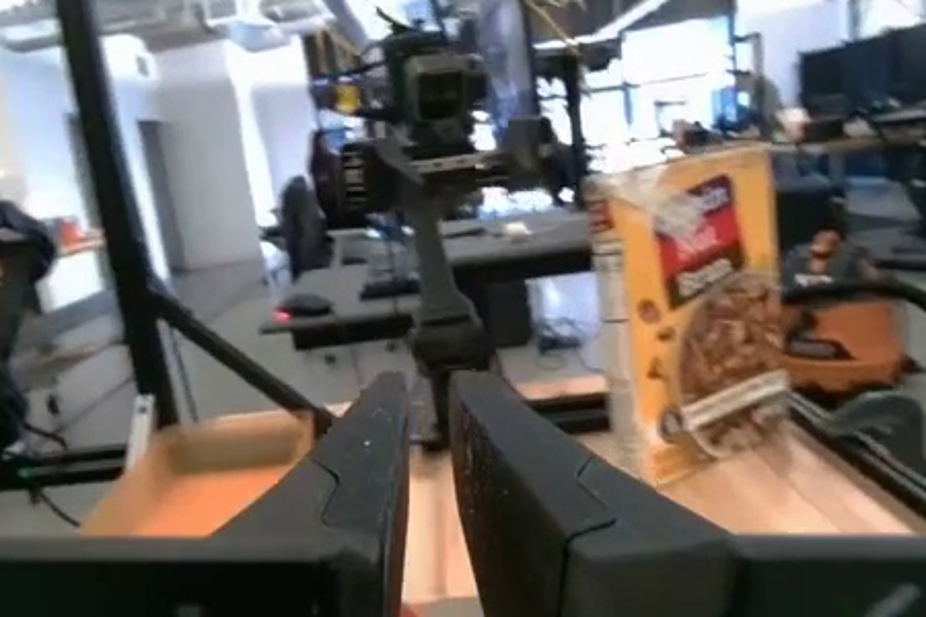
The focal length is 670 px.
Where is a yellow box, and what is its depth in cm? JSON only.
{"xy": [686, 249], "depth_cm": 63.4}
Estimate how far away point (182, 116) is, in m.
5.601
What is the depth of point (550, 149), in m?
0.553
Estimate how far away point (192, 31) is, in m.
5.530
